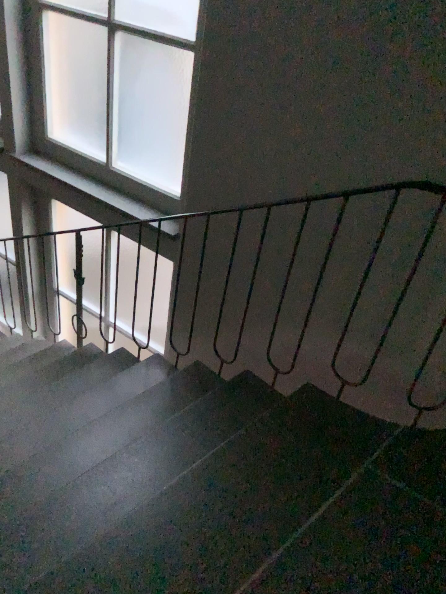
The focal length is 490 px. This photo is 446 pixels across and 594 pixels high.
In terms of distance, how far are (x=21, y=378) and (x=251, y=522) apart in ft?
6.52

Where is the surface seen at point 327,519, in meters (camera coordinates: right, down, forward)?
(0.32, 0.70, 1.50)

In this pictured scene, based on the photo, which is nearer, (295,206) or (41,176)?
(295,206)

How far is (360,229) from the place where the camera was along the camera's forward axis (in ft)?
6.93

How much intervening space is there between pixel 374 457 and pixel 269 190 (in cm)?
126

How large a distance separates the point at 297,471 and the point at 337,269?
0.94 m

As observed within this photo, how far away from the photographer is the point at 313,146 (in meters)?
2.12

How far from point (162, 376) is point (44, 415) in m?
0.60

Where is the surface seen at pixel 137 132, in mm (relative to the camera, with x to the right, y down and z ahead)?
(-523, -975, 3037)

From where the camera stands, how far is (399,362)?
7.45 ft

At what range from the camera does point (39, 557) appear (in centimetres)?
140

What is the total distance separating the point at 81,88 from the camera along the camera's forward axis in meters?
3.19

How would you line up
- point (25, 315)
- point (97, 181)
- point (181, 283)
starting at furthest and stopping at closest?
point (25, 315) > point (97, 181) > point (181, 283)

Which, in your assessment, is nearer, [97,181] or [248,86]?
[248,86]

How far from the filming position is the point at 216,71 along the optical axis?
2.29 metres

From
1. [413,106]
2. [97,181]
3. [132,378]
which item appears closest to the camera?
[413,106]

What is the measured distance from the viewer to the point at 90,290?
4113mm

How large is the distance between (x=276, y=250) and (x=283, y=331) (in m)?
0.42

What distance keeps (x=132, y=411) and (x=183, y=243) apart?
1.00 m

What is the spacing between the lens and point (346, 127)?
2.00 meters

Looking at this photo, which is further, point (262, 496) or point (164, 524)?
point (262, 496)

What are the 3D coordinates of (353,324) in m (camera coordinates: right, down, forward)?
(0.62, 0.16, 2.33)

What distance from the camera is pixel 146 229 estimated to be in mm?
3121
